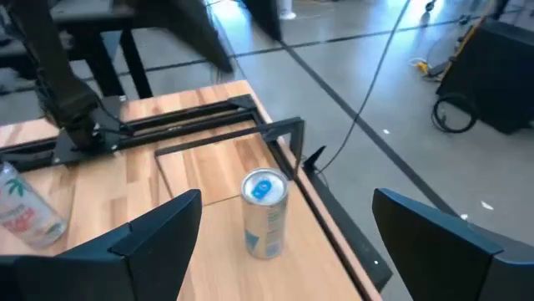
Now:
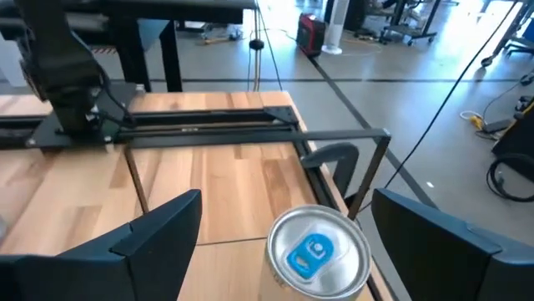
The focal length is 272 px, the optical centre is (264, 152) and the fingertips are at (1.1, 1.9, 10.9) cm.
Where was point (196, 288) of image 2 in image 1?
[207, 229]
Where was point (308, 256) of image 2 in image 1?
[260, 190]
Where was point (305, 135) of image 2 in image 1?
[264, 118]
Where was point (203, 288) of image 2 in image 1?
[212, 229]
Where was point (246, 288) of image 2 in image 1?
[237, 223]
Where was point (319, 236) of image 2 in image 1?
[264, 181]
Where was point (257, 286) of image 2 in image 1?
[242, 220]
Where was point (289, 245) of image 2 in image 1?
[251, 188]
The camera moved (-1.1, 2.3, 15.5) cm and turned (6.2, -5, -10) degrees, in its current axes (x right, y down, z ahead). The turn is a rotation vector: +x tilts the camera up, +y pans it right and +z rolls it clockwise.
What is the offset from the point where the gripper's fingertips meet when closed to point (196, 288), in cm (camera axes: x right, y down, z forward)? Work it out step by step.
Same point in image 1: (207, 229)
Lens distortion: small
Without the rotation = (207, 229) rotated by (-6.2, 5, 10) degrees = (214, 251)
Parallax in y = 251 - 288 = -37 px
Pixels from centre = 251 - 152 = 99 px
Depth = (focal length × move down - pixels from centre × move ahead) / parallax = (272 × 2.3 - 99 × 15.5) / (-37) = (625.6 - 1534.5) / (-37) = -908.9 / (-37) = 24.6 cm
Right of the camera = (x - centre x) × depth / focal length = (196 - 264) × 24.6 / 272 = -6.2 cm
Down from the camera = (y - centre y) × depth / focal length = (288 - 152) × 24.6 / 272 = 12.3 cm
From the fingertips = (right, down, depth) - fingertips = (-6.2, 12.3, 24.6) - (1.1, 1.9, 10.9) = (-7.3, 10.4, 13.7) cm
Between the fingers? no
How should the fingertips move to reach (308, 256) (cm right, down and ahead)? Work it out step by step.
Same point in image 1: (260, 190)
Lens distortion: small
Without the rotation = (260, 190) rotated by (-6.2, 5, 10) degrees = (275, 221)
Parallax in y = 221 - 256 = -35 px
Pixels from centre = 221 - 152 = 69 px
Depth = (focal length × move down - pixels from centre × move ahead) / parallax = (272 × 2.3 - 69 × 15.5) / (-35) = (625.6 - 1069.5) / (-35) = -443.9 / (-35) = 12.7 cm
Right of the camera = (x - centre x) × depth / focal length = (308 - 264) × 12.7 / 272 = 2.1 cm
Down from the camera = (y - centre y) × depth / focal length = (256 - 152) × 12.7 / 272 = 4.9 cm
From the fingertips = (right, down, depth) - fingertips = (2.1, 4.9, 12.7) - (1.1, 1.9, 10.9) = (1.0, 3.0, 1.8) cm
Between the fingers? no
